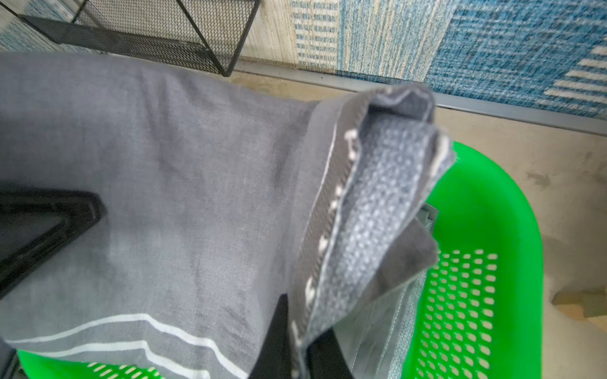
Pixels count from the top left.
**Question:** Out of the surface at 187,247 and the basket at 475,262, which is closer in?
**Answer:** The surface at 187,247

**Question:** need distance the surface at 445,102 to the basket at 475,262
Round it. Don't use digits.
**Answer:** Twenty-three centimetres

**Question:** Taking depth into account, what's the distance between the surface at 119,97 and the surface at 235,268? Round it. Don't use digits.
**Answer:** Eleven centimetres

**Question:** what is distance of the surface at 119,97 to the camera
Round it. Don't use digits.
**Answer:** Twelve centimetres

**Question:** Can you tell me whether the surface at 316,353 or the surface at 445,102 is closer to the camera?
**Answer:** The surface at 316,353

**Question:** I want to know how far the surface at 289,359 is from the camera. Round it. Don't use digits.
**Answer:** Six centimetres

**Question:** Distance from camera to the surface at 384,345: does it exceed 8 centimetres? Write 1 for yes and 0 for no.
**Answer:** 1

